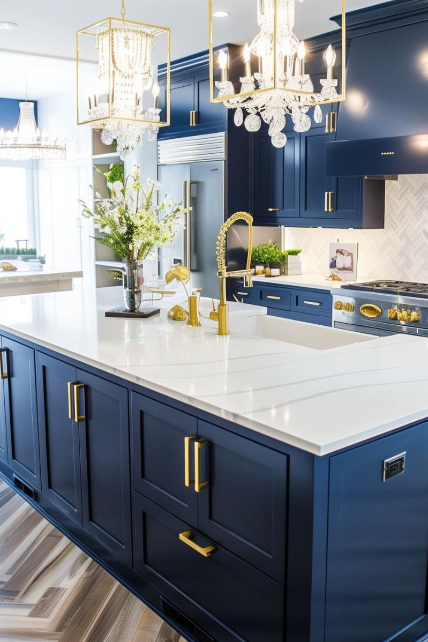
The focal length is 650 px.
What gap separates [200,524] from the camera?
2113mm

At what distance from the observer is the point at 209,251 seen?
215 inches

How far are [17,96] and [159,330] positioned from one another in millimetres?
7377

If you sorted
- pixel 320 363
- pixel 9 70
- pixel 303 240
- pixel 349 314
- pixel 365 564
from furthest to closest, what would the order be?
1. pixel 9 70
2. pixel 303 240
3. pixel 349 314
4. pixel 320 363
5. pixel 365 564

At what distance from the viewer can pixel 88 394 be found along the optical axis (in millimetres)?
2634

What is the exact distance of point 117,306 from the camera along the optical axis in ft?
11.8

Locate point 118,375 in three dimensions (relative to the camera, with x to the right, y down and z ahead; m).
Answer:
(-0.34, 0.19, 2.32)

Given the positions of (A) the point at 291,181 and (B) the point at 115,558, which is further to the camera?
(A) the point at 291,181

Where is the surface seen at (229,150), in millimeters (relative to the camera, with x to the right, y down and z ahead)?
(129, -1426, 5300)

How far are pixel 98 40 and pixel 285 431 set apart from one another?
7.31 feet

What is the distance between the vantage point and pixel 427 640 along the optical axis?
7.00 ft

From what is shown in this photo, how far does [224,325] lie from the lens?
111 inches

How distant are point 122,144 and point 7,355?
48.0 inches

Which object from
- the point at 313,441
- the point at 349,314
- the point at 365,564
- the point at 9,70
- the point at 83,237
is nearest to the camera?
the point at 313,441

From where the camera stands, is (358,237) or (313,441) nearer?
(313,441)

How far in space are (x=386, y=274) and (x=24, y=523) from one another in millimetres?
3222

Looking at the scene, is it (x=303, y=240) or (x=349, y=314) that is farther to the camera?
(x=303, y=240)

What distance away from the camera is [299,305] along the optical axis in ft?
16.5

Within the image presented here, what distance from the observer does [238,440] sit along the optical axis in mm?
1898

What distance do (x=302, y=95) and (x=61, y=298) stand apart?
2129mm

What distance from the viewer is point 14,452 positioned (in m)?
3.42

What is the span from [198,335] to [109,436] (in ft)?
1.97

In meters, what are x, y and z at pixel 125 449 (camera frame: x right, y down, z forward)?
(-0.33, 0.47, 2.44)
